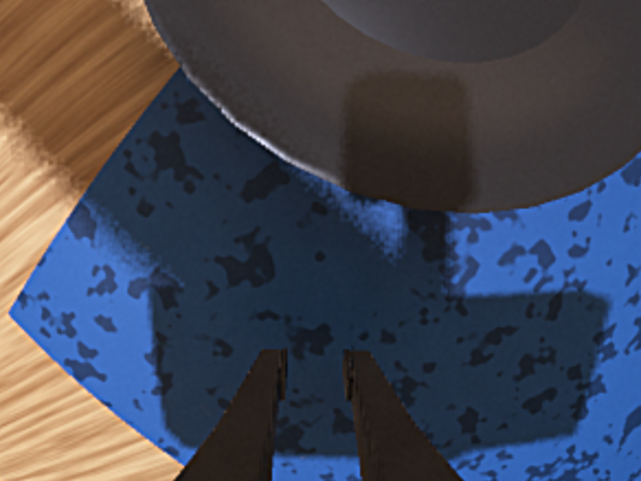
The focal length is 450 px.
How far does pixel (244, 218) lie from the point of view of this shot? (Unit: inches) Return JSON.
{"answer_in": 5.7}

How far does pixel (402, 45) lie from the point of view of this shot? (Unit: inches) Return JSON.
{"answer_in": 5.0}

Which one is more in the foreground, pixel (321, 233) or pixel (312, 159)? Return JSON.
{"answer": "pixel (312, 159)"}

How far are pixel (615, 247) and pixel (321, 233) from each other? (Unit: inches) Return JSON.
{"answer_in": 4.4}

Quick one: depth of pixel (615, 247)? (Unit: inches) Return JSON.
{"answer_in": 5.8}

